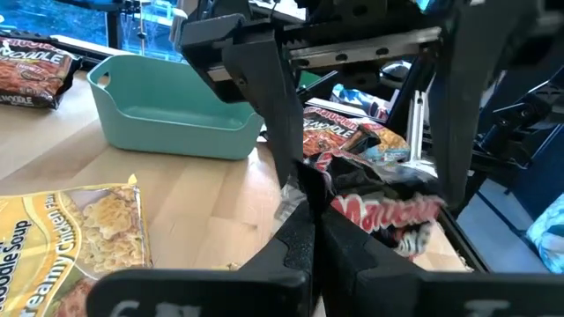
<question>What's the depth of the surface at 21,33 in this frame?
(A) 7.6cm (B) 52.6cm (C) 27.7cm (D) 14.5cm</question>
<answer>B</answer>
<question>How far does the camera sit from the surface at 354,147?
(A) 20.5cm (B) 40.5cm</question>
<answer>B</answer>
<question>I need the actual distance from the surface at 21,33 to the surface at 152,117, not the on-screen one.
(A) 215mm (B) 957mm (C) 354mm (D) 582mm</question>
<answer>C</answer>
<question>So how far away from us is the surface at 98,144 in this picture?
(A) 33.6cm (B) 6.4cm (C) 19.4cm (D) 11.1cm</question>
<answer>A</answer>
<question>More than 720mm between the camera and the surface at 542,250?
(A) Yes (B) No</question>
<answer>A</answer>
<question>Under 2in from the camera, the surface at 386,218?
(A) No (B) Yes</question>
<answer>A</answer>
